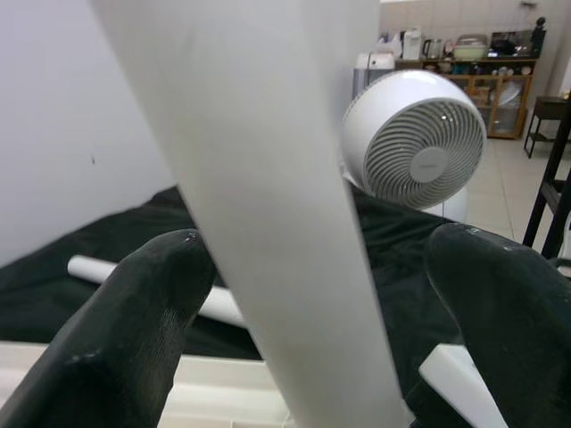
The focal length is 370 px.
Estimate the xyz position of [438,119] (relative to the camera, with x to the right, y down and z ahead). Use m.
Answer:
(0.264, -0.170, 0.637)

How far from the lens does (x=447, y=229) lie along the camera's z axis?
0.10 meters

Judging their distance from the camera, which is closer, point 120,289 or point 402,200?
point 120,289

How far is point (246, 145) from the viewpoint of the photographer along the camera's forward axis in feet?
0.22

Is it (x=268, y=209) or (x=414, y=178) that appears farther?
(x=414, y=178)

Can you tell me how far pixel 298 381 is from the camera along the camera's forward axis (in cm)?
8.9

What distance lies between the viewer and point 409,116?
644 millimetres

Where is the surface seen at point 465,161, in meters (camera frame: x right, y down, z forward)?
(0.326, -0.099, 0.665)

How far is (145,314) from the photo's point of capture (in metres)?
0.06

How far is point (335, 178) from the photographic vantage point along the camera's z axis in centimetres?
7.6

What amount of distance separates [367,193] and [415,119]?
168 millimetres

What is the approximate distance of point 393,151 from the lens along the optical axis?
0.68m

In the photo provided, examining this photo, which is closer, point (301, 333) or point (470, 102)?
point (301, 333)

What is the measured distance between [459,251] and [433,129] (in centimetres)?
62.3

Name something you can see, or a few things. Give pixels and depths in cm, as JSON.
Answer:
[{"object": "shaft", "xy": [268, 224], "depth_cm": 7.4}, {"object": "white fan", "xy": [415, 144], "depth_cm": 66.3}]

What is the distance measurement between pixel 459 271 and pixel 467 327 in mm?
13

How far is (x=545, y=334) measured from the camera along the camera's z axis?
0.06 m

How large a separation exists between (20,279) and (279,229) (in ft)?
1.74
